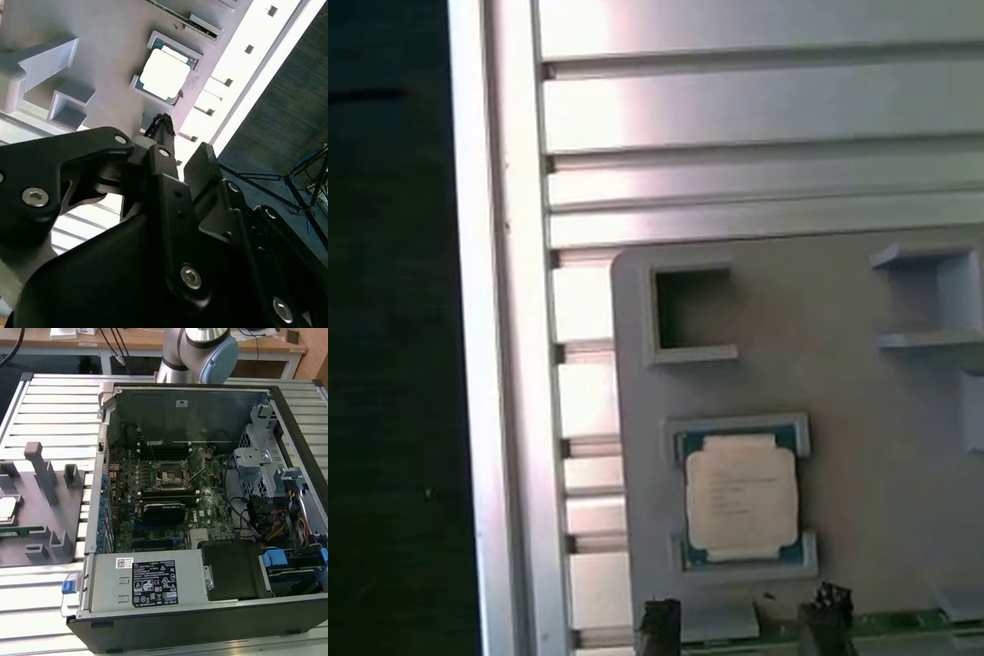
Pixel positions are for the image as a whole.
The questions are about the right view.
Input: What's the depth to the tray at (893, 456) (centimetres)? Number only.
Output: 31.8
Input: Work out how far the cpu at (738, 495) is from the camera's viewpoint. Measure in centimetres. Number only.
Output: 30.3
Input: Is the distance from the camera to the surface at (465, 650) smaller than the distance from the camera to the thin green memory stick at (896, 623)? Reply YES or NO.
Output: NO
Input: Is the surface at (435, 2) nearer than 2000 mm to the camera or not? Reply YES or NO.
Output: YES
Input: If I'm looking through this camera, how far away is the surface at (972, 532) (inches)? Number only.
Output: 12.5
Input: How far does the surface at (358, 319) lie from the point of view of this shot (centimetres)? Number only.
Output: 117.6
